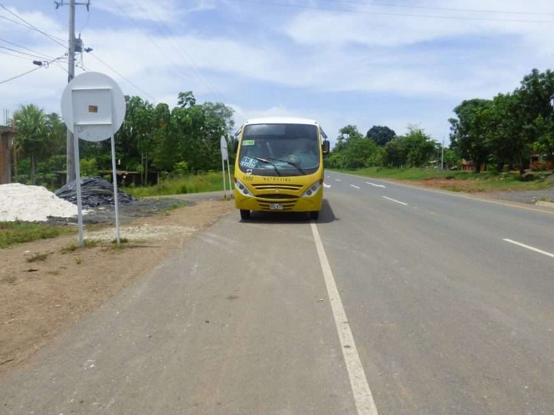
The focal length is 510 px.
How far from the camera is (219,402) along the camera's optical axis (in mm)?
3441

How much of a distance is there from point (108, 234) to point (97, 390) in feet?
24.2

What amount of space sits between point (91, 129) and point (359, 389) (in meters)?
6.76

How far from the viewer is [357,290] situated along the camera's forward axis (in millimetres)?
6228

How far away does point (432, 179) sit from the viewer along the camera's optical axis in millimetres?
45331

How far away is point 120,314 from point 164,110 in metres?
39.7

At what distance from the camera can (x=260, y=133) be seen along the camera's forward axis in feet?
43.9

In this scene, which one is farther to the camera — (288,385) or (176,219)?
(176,219)

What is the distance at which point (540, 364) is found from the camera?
13.3 ft

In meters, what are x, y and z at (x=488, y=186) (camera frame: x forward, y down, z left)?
(33.21, -1.38, -13.78)

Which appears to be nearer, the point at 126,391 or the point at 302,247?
the point at 126,391

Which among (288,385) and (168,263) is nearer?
(288,385)

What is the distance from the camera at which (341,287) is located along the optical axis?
6.35 m

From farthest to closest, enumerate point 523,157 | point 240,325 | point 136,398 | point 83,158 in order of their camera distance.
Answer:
point 83,158 > point 523,157 > point 240,325 > point 136,398

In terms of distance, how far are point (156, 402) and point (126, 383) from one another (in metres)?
0.41

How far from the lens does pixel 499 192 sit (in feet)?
93.7

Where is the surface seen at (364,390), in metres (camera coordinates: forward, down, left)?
(3.59, 1.29, -0.62)

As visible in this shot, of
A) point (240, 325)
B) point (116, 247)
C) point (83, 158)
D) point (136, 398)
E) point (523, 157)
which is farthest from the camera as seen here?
point (83, 158)

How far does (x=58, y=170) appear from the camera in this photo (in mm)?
45151

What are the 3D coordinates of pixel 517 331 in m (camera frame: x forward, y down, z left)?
(4.81, 1.18, -2.27)

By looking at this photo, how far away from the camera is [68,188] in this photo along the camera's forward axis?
17.9m

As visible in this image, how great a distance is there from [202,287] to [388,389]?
131 inches

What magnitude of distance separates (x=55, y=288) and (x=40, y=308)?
73 centimetres
